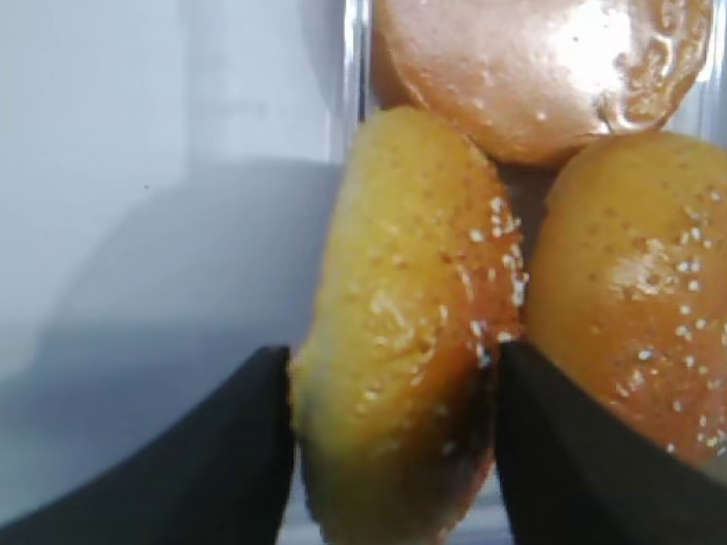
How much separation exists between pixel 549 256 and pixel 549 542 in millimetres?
70

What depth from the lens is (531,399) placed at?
97mm

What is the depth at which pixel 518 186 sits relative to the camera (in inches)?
7.14

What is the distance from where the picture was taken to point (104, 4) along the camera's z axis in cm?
16.9

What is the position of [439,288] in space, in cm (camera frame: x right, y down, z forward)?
(1.2, 0.2, 10.5)

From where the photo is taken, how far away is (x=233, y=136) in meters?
0.18

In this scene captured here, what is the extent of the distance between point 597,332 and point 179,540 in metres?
0.10

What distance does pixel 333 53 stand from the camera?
0.586 feet

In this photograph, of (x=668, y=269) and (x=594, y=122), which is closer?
(x=668, y=269)

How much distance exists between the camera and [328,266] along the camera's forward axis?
10.5 centimetres

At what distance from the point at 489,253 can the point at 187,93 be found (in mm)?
97

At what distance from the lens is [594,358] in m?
0.14

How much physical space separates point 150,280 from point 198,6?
7.1 cm

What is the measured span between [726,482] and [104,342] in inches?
7.54

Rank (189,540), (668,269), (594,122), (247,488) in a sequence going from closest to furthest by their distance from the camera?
(189,540) → (247,488) → (668,269) → (594,122)

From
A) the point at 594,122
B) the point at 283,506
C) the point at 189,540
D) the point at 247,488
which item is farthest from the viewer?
the point at 594,122

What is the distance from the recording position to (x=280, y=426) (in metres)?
0.11

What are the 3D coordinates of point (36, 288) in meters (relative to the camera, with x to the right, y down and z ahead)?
(-0.082, 0.004, 0.175)

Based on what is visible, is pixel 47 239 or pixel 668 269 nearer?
pixel 668 269

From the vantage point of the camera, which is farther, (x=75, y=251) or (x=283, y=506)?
(x=75, y=251)

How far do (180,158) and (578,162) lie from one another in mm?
99

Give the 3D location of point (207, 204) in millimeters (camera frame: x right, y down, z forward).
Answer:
(-41, -18, 179)

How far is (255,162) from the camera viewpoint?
18.0cm
